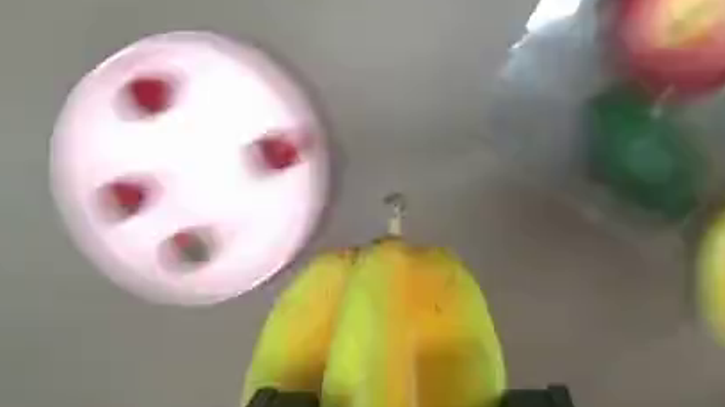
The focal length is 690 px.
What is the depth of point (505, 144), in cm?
51.3
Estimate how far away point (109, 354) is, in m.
0.576
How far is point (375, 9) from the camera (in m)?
0.497
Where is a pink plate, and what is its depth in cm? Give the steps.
Location: (189, 164)
Opposite edges: (130, 47), (250, 287)
Span in pixels = √((250 − 130)² + (287 − 47)²) = 268 px
True span ≈ 20.2 cm
Depth = focal length × true span / span in pixels = 690 × 20.2 / 268 = 52.0 cm
